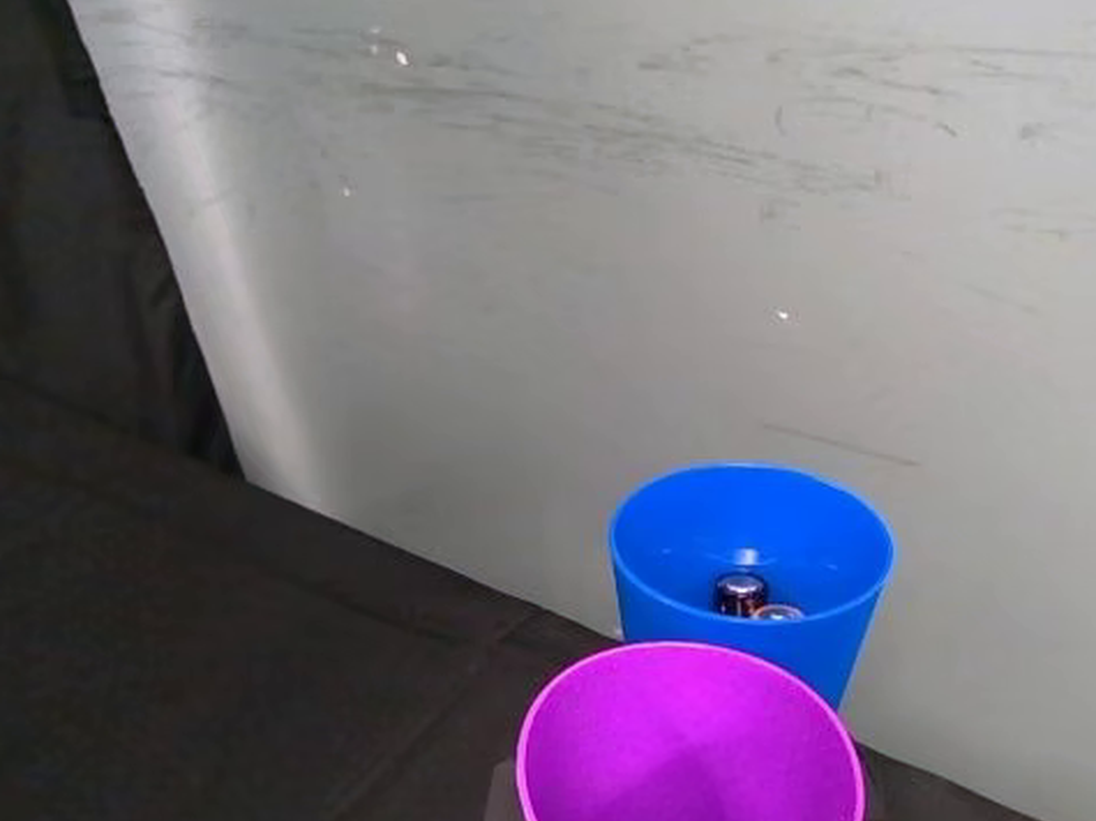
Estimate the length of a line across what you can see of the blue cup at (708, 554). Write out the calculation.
Physical size ≈ 6.3 cm
Edges: (611, 523), (872, 607)
Apparent size = √((872 - 611)² + (607 - 523)²) = 274 px
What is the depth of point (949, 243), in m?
0.55
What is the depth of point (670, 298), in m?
0.68
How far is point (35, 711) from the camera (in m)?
0.40
